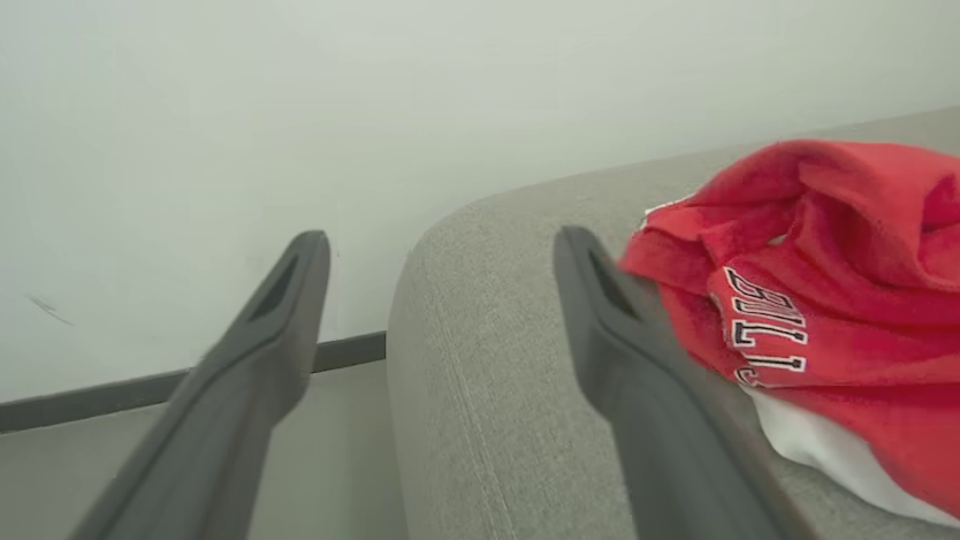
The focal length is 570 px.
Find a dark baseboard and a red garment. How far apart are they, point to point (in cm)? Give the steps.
Dark baseboard: at (24, 415), depth ≈ 83.3 cm
Red garment: at (945, 302), depth ≈ 19.6 cm
Offset across the image ≈ 79.0 cm
Depth offset = 83.3 − 19.6 = 63.7 cm
Straight-line distance = √(offset across the image² + depth offset²) = √(79.0² + 63.7²) = 101.5 cm
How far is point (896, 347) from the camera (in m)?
0.205
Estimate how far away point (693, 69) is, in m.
0.715
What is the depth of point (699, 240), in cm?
25.9
